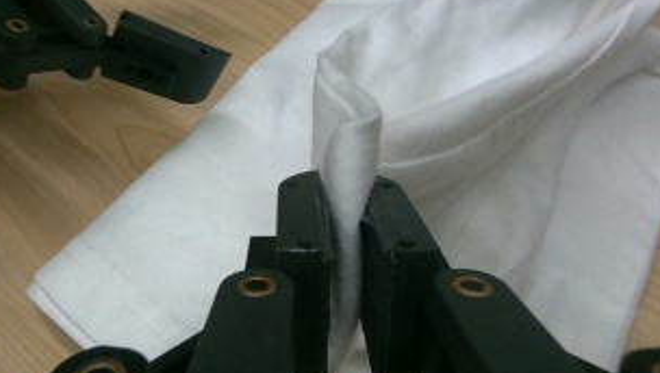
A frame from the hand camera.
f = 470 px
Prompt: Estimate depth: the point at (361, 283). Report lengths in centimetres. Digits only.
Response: 9.1

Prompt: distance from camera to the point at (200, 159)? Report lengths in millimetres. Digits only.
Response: 180

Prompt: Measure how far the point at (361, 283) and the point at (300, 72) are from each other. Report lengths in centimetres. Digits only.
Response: 12.3

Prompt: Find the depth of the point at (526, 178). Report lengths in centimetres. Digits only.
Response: 17.7

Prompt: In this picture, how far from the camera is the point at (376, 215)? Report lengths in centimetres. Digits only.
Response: 8.7

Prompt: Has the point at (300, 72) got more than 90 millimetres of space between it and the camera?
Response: Yes.

